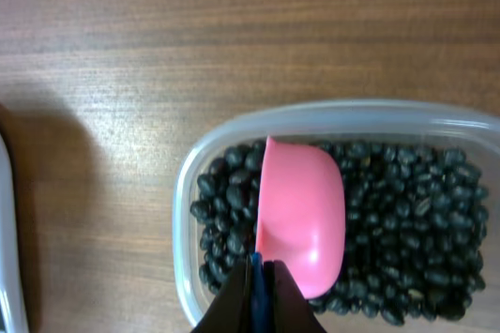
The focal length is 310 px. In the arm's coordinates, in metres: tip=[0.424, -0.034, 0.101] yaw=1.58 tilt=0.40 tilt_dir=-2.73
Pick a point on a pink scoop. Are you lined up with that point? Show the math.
Pink scoop: pixel (299, 237)
Where the gripper would land: (270, 248)
Error right in the image ≈ 0.011 m
Error up in the image ≈ 0.004 m
Image right, in the arm's axes = (cos(yaw), sin(yaw)) = (cos(1.58), sin(1.58)) = (-0.009, 1.000)
Image up, in the arm's axes = (-sin(yaw), cos(yaw)) = (-1.000, -0.009)
Move = error right · image right + error up · image up = 0.011 · (-0.009, 1.000) + 0.004 · (-1.000, -0.009) = (-0.004, 0.011) m
New position = tip + move = (0.424, -0.034) + (-0.004, 0.011) = (0.420, -0.023) m
Distance to move = √((-0.004)² + 0.011²) = 0.012 m
Lined up (within 0.02 m)? 0.012 < 0.02, so yes
